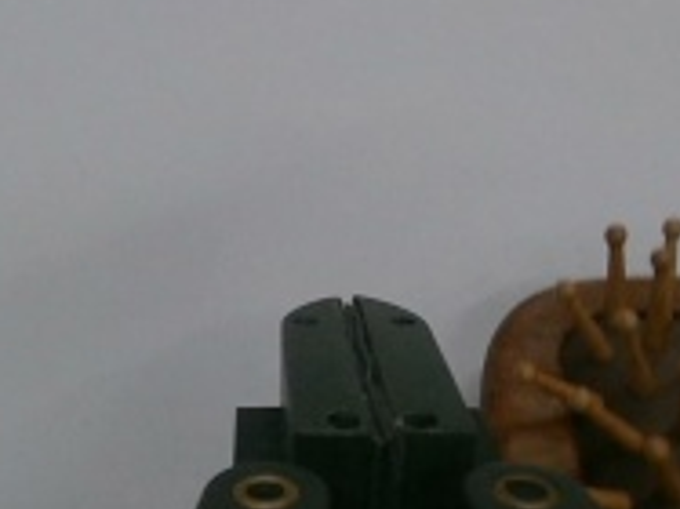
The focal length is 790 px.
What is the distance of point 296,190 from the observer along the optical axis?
16.8 centimetres

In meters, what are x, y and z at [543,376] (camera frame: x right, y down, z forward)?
(0.028, 0.017, 0.112)

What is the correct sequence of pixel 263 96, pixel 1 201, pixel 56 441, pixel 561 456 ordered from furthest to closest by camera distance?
pixel 263 96 > pixel 1 201 > pixel 56 441 > pixel 561 456

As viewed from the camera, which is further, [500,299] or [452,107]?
[452,107]

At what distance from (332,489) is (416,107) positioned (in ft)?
0.406

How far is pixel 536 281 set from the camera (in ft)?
0.507

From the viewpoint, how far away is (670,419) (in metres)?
0.103

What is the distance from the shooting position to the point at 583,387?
11.3 cm

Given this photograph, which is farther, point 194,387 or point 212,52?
point 212,52

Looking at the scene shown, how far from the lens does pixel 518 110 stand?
0.603 feet

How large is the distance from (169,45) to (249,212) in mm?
59

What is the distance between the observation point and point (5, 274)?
154 mm

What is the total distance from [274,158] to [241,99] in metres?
0.021

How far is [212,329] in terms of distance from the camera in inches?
5.78

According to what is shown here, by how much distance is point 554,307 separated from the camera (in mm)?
132

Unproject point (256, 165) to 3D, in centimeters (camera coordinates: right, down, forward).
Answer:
(-1.9, -1.9, 17.3)

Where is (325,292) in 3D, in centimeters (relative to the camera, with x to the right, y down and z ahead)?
(-0.3, 0.8, 15.2)

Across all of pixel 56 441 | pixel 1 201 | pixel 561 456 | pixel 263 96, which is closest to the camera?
pixel 561 456

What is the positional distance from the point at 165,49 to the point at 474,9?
0.078m

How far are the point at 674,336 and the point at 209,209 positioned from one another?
0.304 feet

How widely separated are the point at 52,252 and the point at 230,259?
37 mm

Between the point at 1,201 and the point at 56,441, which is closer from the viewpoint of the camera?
the point at 56,441

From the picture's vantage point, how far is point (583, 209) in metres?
0.166
